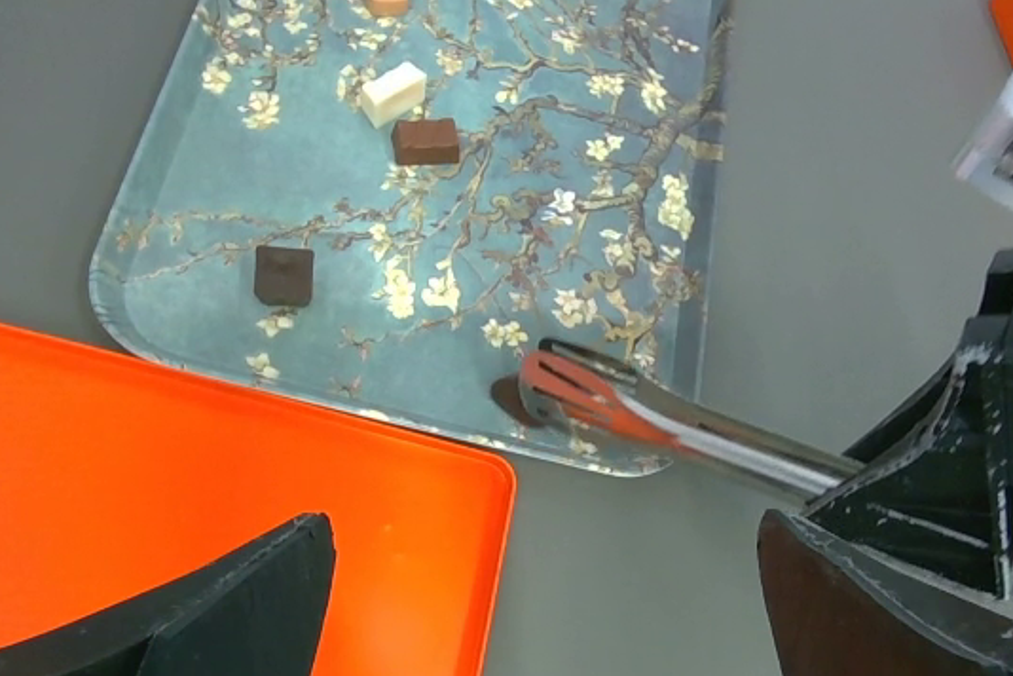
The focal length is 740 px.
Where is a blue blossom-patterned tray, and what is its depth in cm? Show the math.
Pixel: (564, 228)
Opposite edges: (127, 175), (709, 229)
Span in pixels = sqrt((709 - 127)^2 + (229 - 175)^2) = 584 px
Physical span: about 32.0 cm
Distance from the camera = focal length * physical span / span in pixels = 740 * 32.0 / 584 = 40.5 cm
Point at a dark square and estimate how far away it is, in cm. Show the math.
Pixel: (283, 270)
Opposite edges: (283, 247), (283, 306)
Span in pixels = 306 - 247 = 59 px
Physical span: about 2.8 cm
Distance from the camera = focal length * physical span / span in pixels = 740 * 2.8 / 59 = 35.1 cm
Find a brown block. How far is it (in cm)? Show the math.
Pixel: (422, 139)
Opposite edges: (393, 143), (457, 140)
Span in pixels = sqrt((457 - 393)^2 + (143 - 140)^2) = 64 px
Physical span: about 3.5 cm
Distance from the camera = focal length * physical span / span in pixels = 740 * 3.5 / 64 = 40.5 cm
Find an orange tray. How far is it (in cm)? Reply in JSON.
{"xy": [80, 462], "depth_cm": 32.3}
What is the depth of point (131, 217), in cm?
35.6
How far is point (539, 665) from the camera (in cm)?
35.9
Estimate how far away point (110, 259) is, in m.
0.35
